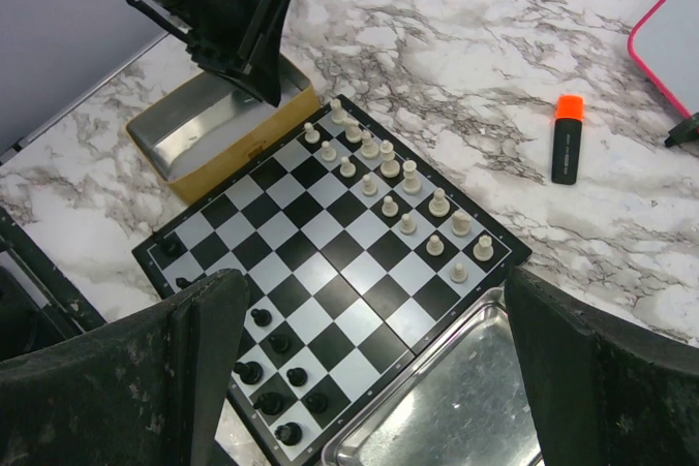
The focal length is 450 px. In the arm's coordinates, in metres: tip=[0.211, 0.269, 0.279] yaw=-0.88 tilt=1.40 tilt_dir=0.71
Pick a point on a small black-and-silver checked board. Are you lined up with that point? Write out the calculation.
Small black-and-silver checked board: pixel (360, 296)
Going straight down, the gripper lands at: (417, 398)
Error right in the image ≈ -0.048 m
Error up in the image ≈ 0.086 m
Image right, in the arm's axes = (cos(yaw), sin(yaw)) = (cos(-0.88), sin(-0.88)) = (0.637, -0.771)
Image up, in the arm's axes = (-sin(yaw), cos(yaw)) = (0.771, 0.637)
Move = error right × image right + error up × image up = -0.048 × (0.637, -0.771) + 0.086 × (0.771, 0.637) = (0.036, 0.092) m
New position = tip + move = (0.211, 0.269) + (0.036, 0.092) = (0.247, 0.361) m
Distance to move = √(0.036² + 0.092²) = 0.099 m
Lined up (within 0.02 m)? 0.099 ≥ 0.02, so no
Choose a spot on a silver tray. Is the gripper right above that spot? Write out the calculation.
Silver tray: pixel (449, 416)
Going straight down, the gripper lands at: (417, 398)
Error right in the image ≈ 0.025 m
Error up in the image ≈ -0.014 m
Image right, in the arm's axes = (cos(yaw), sin(yaw)) = (cos(-0.88), sin(-0.88)) = (0.637, -0.771)
Image up, in the arm's axes = (-sin(yaw), cos(yaw)) = (0.771, 0.637)
Move = error right × image right + error up × image up = 0.025 × (0.637, -0.771) + (-0.014) × (0.771, 0.637) = (0.005, -0.028) m
New position = tip + move = (0.211, 0.269) + (0.005, -0.028) = (0.216, 0.241) m
Distance to move = √(0.005² + (-0.028)²) = 0.028 m
Lined up (within 0.02 m)? 0.028 ≥ 0.02, so no
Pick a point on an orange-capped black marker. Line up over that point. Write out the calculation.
Orange-capped black marker: pixel (571, 103)
Going straight down, the gripper lands at: (417, 398)
Error right in the image ≈ 0.176 m
Error up in the image ≈ 0.288 m
Image right, in the arm's axes = (cos(yaw), sin(yaw)) = (cos(-0.88), sin(-0.88)) = (0.637, -0.771)
Image up, in the arm's axes = (-sin(yaw), cos(yaw)) = (0.771, 0.637)
Move = error right × image right + error up × image up = 0.176 × (0.637, -0.771) + 0.288 × (0.771, 0.637) = (0.334, 0.048) m
New position = tip + move = (0.211, 0.269) + (0.334, 0.048) = (0.545, 0.317) m
Distance to move = √(0.334² + 0.048²) = 0.337 m
Lined up already (within 0.02 m)? 0.337 ≥ 0.02, so no
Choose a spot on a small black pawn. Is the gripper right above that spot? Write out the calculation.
Small black pawn: pixel (248, 370)
Going straight down, the gripper lands at: (417, 398)
Error right in the image ≈ -0.140 m
Error up in the image ≈ 0.022 m
Image right, in the arm's axes = (cos(yaw), sin(yaw)) = (cos(-0.88), sin(-0.88)) = (0.637, -0.771)
Image up, in the arm's axes = (-sin(yaw), cos(yaw)) = (0.771, 0.637)
Move = error right × image right + error up × image up = -0.140 × (0.637, -0.771) + 0.022 × (0.771, 0.637) = (-0.072, 0.122) m
New position = tip + move = (0.211, 0.269) + (-0.072, 0.122) = (0.139, 0.391) m
Distance to move = √((-0.072)² + 0.122²) = 0.142 m
Lined up (within 0.02 m)? 0.142 ≥ 0.02, so no
